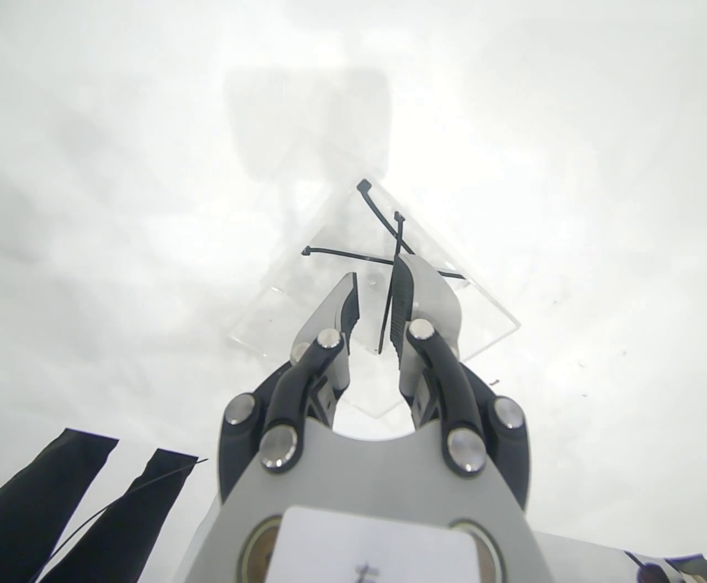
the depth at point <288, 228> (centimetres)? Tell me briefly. 12.8 cm from the camera.
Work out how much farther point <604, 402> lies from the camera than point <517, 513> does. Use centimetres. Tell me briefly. About 14.3 cm.
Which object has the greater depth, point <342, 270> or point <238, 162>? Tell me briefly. Point <342, 270>.
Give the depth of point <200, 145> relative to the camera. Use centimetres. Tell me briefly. Estimated at 11.1 cm.
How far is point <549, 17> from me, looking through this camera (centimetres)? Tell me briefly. About 9.2 cm.
